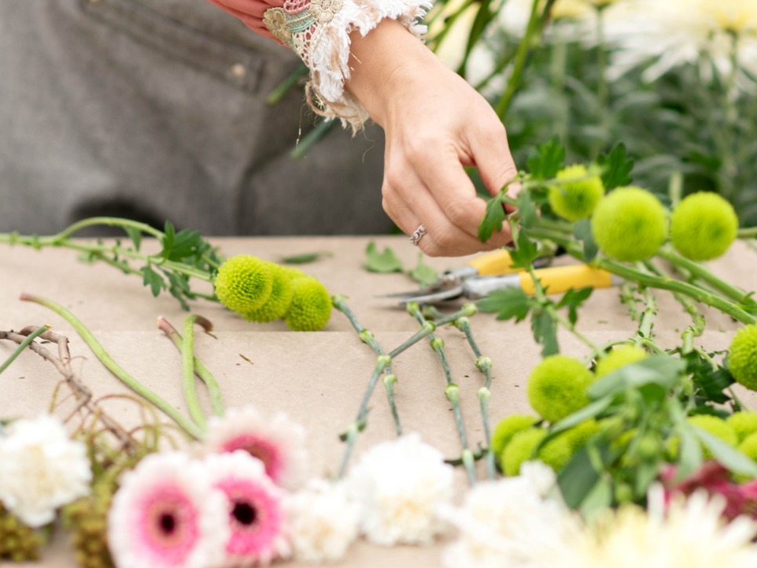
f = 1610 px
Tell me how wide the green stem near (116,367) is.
0.6 centimetres wide.
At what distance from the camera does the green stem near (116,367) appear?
That's 101.8 centimetres.
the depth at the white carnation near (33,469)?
85.2 centimetres or so.
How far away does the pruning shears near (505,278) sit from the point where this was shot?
About 120.2 centimetres from the camera.
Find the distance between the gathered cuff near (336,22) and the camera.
Somewhere near 106.8 centimetres.
